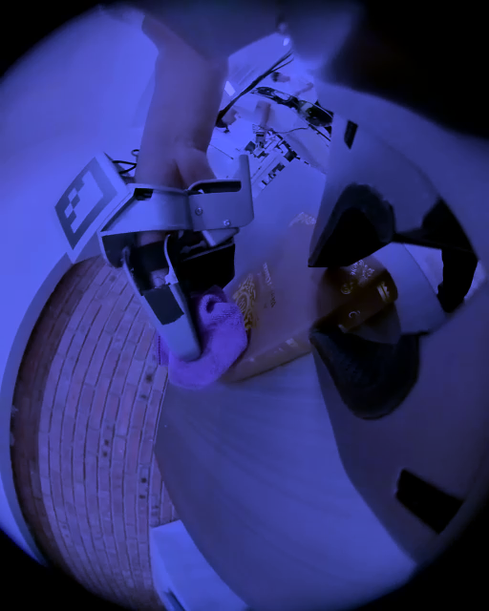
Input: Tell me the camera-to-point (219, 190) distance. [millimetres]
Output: 111
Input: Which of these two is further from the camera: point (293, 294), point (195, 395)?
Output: point (195, 395)
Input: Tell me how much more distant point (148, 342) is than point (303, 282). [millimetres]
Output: 483
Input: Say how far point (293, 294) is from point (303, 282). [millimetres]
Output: 14
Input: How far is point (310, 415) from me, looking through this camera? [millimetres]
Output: 102
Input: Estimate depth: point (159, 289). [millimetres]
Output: 109
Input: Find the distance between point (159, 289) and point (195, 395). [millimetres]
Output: 301
